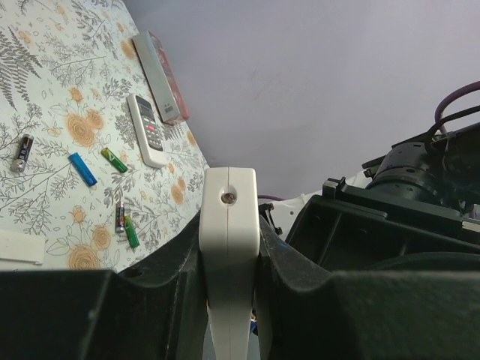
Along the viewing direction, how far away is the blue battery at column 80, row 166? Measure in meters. 0.345 m
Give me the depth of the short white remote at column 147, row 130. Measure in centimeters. 50.4 cm
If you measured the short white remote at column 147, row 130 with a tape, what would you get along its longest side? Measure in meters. 0.131 m
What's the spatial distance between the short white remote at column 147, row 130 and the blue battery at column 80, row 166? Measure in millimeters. 176 mm
